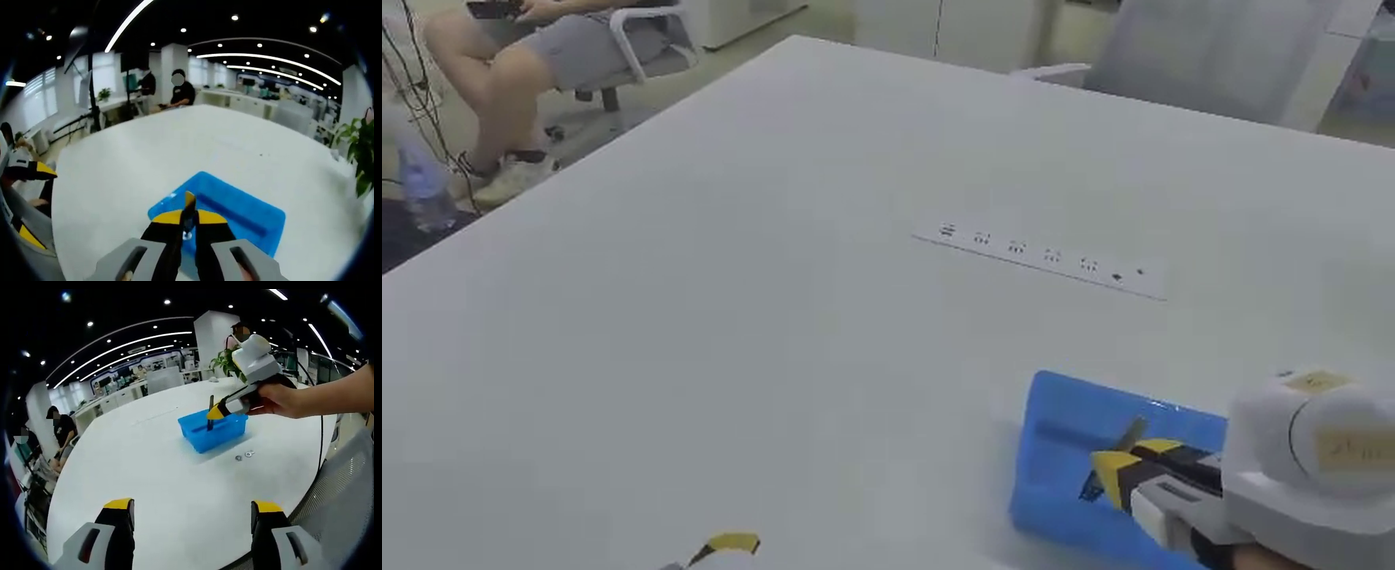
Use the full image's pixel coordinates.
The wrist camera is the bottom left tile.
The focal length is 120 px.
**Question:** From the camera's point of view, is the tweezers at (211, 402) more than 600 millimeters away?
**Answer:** no

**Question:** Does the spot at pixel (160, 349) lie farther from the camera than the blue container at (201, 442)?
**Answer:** yes

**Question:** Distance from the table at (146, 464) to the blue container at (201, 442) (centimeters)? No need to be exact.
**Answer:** About 16 centimeters apart.

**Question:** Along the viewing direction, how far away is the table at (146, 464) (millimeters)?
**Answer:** The camera is 304 millimeters from the table at (146, 464).

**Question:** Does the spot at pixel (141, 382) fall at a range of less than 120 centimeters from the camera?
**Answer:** no

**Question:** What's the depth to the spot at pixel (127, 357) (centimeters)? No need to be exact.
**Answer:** Roughly 363 centimeters from the viewpoint.

